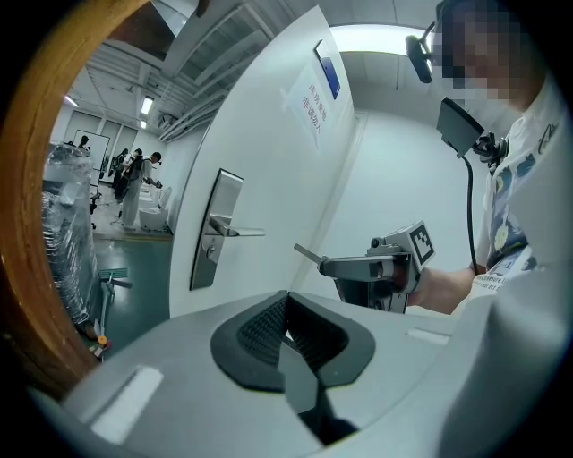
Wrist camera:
1. Farther one, point (211, 199) or point (331, 149)? Answer in a sentence.
Point (331, 149) is further.
2. Measure how far point (187, 225) and point (323, 140) are from each other. Tell me briefly.
Best guess: 640 mm.
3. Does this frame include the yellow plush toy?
no
